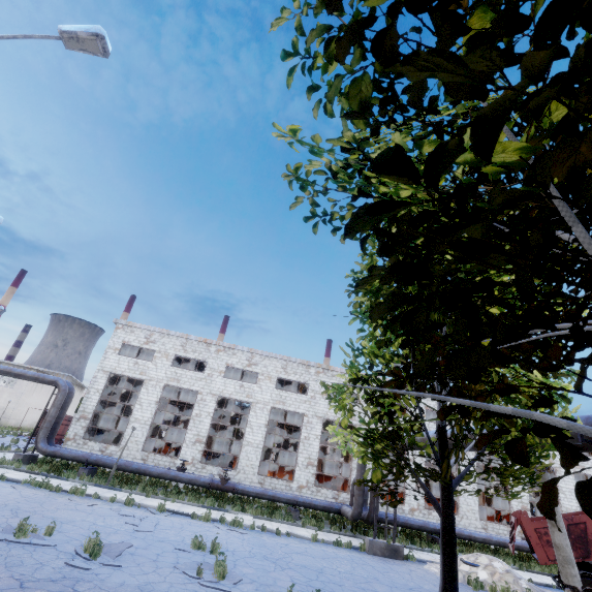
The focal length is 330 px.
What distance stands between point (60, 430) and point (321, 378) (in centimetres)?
3015

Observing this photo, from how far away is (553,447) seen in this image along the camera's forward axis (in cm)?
567

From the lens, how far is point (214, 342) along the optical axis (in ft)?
94.9

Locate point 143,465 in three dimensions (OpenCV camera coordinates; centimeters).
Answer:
(-975, 1081, 2088)

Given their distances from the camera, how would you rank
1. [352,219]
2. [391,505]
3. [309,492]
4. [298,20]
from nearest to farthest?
[352,219]
[298,20]
[391,505]
[309,492]

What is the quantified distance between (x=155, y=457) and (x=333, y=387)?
903 inches

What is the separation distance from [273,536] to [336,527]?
6.07m

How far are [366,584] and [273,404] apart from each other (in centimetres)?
1694

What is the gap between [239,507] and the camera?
19295 mm

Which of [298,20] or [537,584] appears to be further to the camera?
[537,584]

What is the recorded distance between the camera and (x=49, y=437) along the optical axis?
21.5 metres

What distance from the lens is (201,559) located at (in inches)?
410

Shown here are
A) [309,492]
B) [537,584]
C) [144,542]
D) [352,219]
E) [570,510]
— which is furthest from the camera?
[570,510]

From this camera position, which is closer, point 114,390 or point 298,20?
point 298,20

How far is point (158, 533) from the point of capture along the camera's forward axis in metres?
12.1

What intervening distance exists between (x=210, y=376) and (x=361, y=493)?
14.7 m

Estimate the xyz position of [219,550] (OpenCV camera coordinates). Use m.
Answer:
(-2.63, 8.72, 11.27)

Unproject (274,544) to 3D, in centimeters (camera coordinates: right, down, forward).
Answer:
(-92, 1052, 1391)

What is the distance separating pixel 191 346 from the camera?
28.7m

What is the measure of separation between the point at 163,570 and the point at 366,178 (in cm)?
1121

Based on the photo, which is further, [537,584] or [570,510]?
[570,510]

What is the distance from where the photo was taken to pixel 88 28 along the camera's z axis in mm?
6529

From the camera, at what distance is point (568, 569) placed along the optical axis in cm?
972
